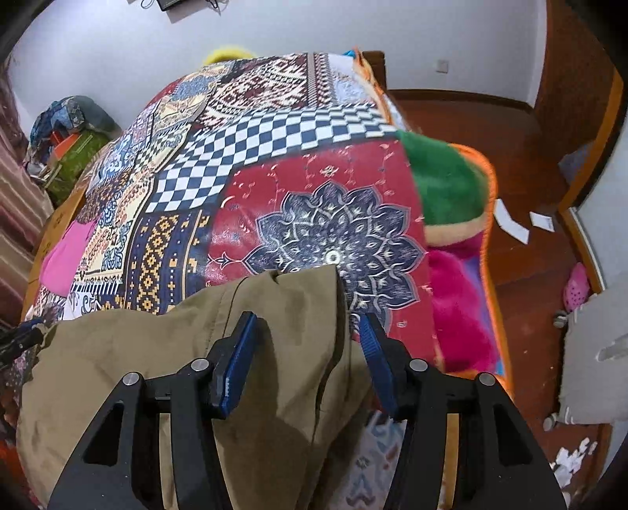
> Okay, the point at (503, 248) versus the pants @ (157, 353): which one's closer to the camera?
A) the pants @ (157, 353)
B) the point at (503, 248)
A
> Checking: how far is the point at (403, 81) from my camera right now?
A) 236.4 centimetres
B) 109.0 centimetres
B
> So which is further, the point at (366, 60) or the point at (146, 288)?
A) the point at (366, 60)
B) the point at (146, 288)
A
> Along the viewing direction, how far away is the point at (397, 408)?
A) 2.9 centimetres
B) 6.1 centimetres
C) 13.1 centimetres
B
